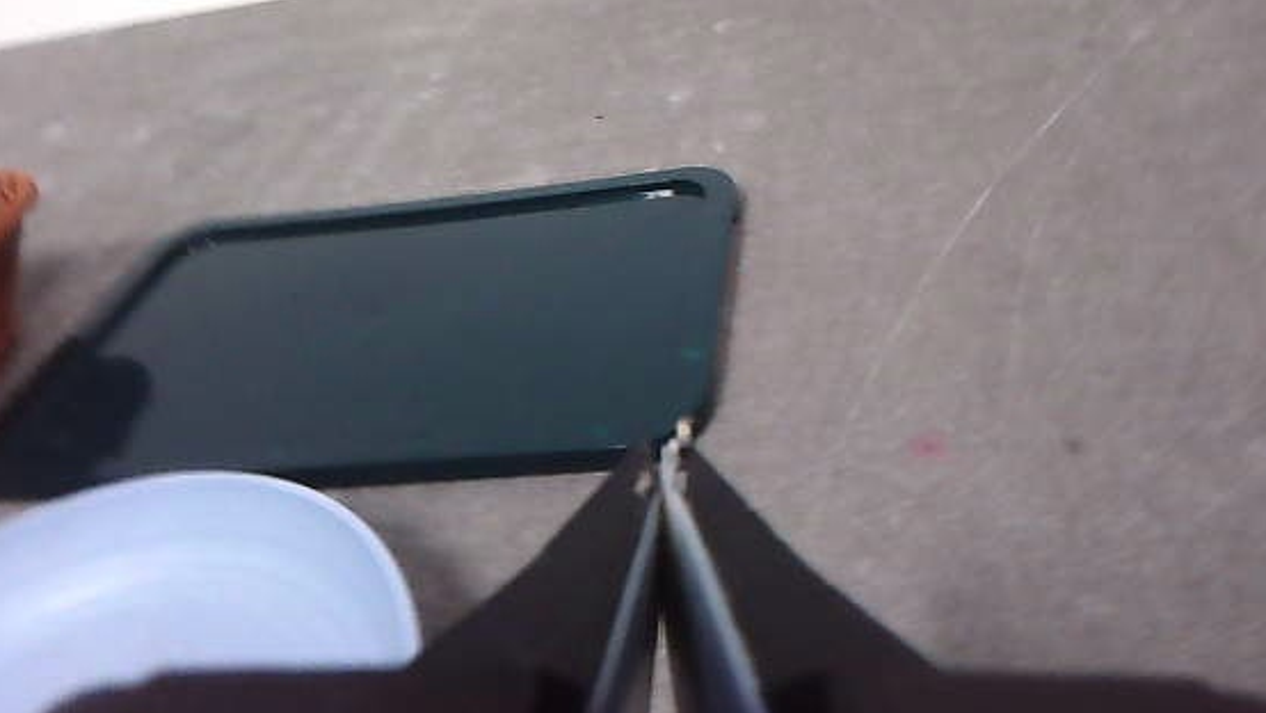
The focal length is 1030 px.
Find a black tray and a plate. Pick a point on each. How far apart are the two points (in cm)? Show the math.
Black tray: pixel (394, 327), depth: about 37.9 cm
Plate: pixel (145, 586), depth: about 30.1 cm
Difference across the image: about 8.8 cm
Depth difference = 37.9 - 30.1 = 7.8 cm
Straight-line distance = sqrt(difference across the image^2 + depth difference^2) = sqrt(8.8^2 + 7.8^2) = 11.8 cm
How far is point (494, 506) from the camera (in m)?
0.30
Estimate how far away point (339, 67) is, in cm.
64.3
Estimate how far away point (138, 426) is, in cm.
36.2
